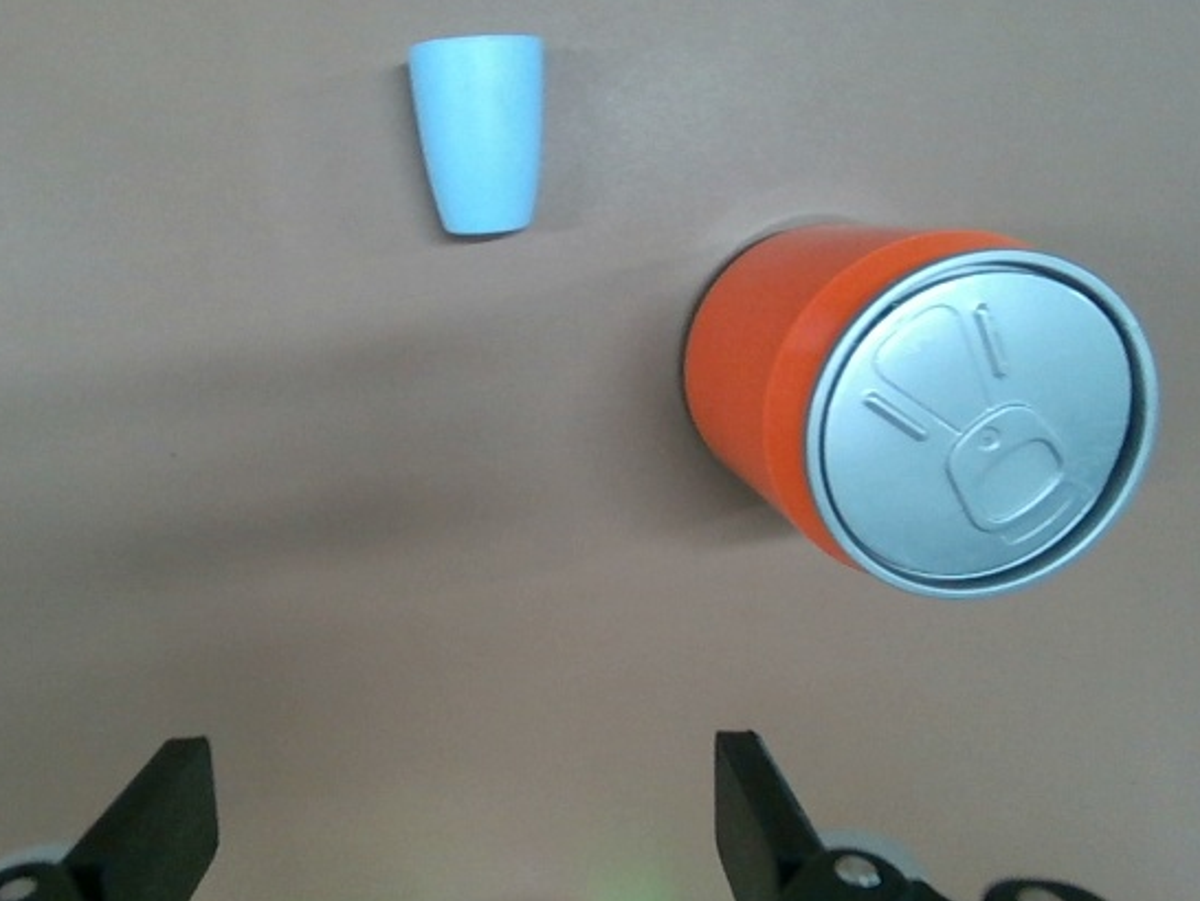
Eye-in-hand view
Input: Hey, how wide's the grey lid at [983, 412]? Give it in meters.
Output: 0.163 m
Input: Which is larger when measured along its greatest length, the cup at [475, 82] or the can at [935, 398]?
Output: The can
Input: Determine whether the cup at [475, 82] is narrower than 0.17 m.
Output: Yes
Input: Could you tell me the width of the can at [935, 398]? Give it in meters.
Output: 0.165 m
